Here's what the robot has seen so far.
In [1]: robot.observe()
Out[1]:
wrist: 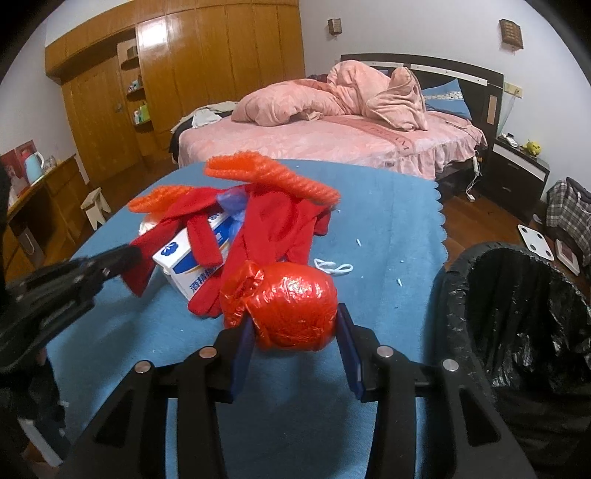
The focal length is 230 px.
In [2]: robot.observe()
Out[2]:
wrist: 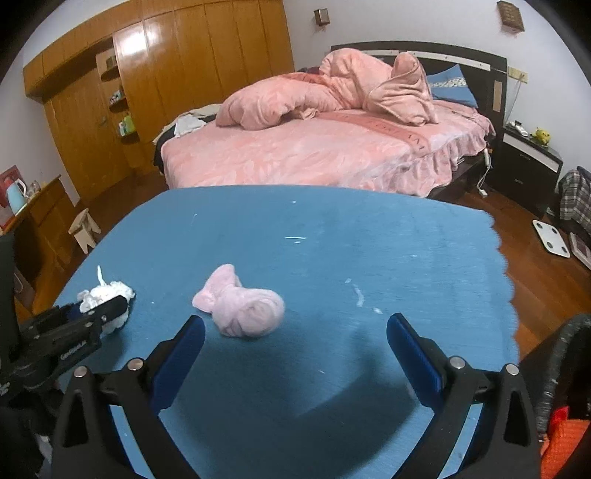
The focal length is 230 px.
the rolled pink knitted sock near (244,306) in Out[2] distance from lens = 134 mm.
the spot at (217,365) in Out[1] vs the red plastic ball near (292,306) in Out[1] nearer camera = The spot at (217,365) in Out[1].
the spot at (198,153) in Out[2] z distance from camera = 667 mm.
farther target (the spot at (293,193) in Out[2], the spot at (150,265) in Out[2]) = The spot at (293,193) in Out[2].
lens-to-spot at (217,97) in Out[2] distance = 2298 mm.
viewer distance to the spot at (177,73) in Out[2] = 1794 mm.
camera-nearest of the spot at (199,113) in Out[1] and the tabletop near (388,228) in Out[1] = The tabletop near (388,228) in Out[1].
